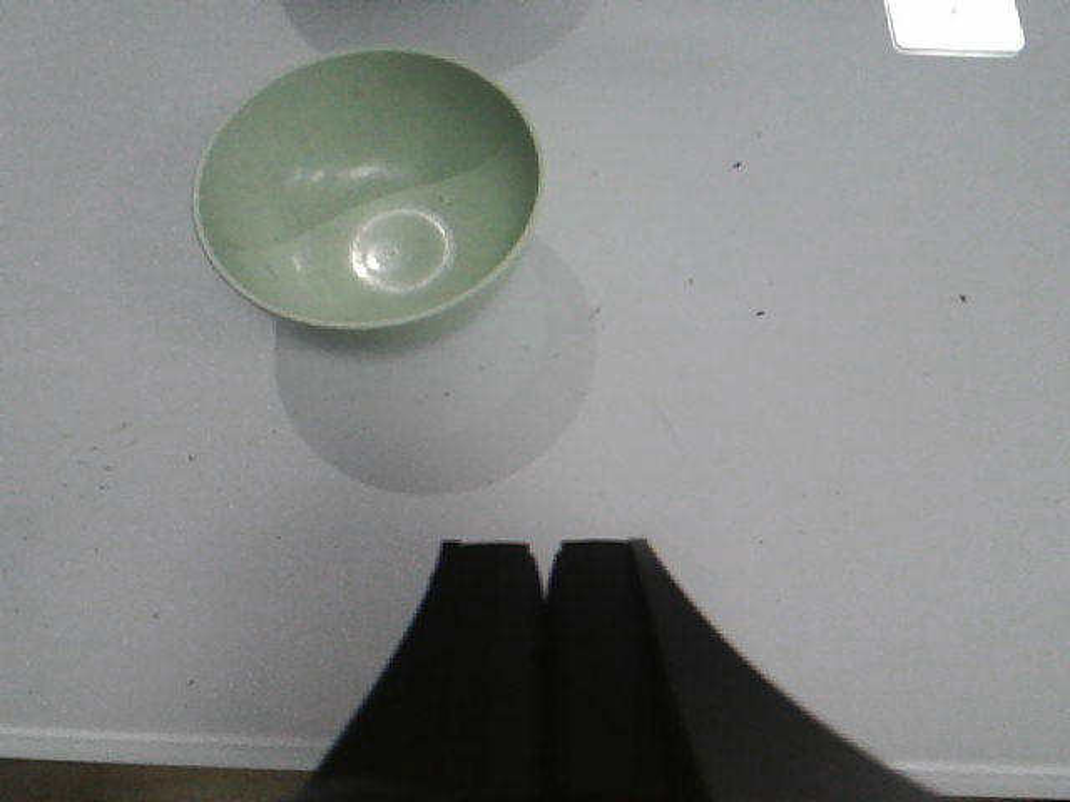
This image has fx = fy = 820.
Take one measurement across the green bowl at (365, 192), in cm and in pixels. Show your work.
Actual span ≈ 13.5 cm
Edges: (194, 189), (539, 189)
Apparent span = 539 − 194 = 345 px
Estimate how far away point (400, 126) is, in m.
0.381
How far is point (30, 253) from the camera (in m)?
0.373
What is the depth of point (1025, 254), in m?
0.369
